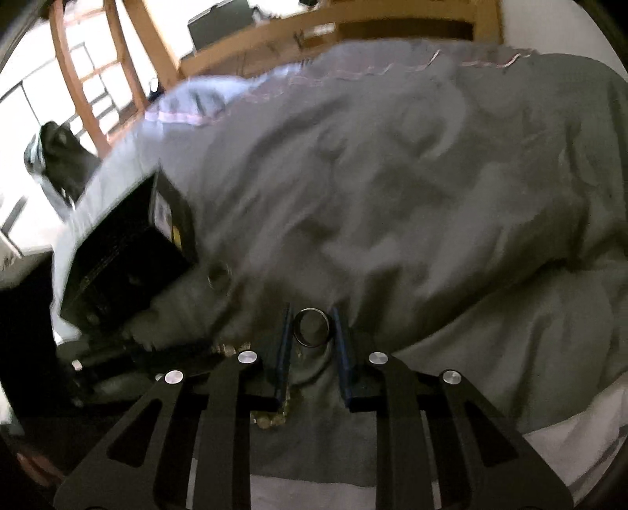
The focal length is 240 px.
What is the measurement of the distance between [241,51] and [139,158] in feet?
1.644

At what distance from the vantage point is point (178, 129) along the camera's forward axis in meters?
0.404

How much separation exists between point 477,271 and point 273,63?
807 mm

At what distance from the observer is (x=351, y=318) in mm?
131

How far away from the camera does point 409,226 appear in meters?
0.142

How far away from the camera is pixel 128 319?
188 mm

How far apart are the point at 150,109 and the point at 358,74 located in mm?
517

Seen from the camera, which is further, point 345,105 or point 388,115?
point 345,105

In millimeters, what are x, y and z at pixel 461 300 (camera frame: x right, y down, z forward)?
(78, 25, 111)

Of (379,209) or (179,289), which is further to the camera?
(179,289)

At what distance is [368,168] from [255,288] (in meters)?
0.119

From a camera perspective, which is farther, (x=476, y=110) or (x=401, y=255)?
(x=476, y=110)

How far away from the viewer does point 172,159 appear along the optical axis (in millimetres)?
344

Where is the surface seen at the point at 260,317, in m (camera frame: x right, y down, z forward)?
(-0.035, 0.041, 0.153)

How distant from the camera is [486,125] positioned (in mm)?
144

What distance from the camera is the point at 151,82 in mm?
1376

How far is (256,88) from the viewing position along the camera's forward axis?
0.415m

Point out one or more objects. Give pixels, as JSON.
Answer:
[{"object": "dark metal ring", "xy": [311, 328]}]
